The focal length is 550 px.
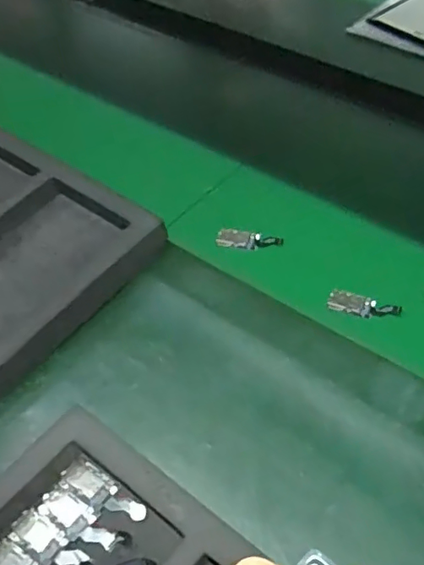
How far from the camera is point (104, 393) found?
0.430m

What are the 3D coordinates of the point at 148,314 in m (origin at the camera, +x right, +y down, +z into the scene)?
(-0.052, 0.028, 0.464)

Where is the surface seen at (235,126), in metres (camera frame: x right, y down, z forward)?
(0.035, -0.217, 0.806)

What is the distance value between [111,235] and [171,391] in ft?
0.514

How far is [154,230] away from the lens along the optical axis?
0.480 metres

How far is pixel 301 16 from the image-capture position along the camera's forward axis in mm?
830

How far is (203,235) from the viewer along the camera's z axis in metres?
0.536

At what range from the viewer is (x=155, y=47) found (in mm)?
811

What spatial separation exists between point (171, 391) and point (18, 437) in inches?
4.70

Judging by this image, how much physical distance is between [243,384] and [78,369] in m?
0.135

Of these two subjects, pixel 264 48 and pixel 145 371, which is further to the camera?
pixel 264 48

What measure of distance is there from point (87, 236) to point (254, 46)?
0.408 m

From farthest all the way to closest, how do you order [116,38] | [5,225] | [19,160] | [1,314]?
1. [116,38]
2. [19,160]
3. [5,225]
4. [1,314]

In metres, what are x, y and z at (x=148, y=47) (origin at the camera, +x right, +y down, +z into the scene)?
(-0.085, -0.320, 0.815)

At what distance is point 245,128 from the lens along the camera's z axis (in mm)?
798

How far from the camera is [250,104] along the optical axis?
782 millimetres

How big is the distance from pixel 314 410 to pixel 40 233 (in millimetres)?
296

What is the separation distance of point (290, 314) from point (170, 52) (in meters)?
0.510

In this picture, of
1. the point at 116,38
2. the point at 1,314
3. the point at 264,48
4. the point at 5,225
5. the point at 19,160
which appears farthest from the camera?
the point at 116,38

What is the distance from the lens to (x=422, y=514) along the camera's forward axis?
0.338 meters

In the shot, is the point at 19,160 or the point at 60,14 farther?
the point at 60,14

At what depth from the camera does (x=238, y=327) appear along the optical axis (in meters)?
0.441

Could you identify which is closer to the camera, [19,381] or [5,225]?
[19,381]
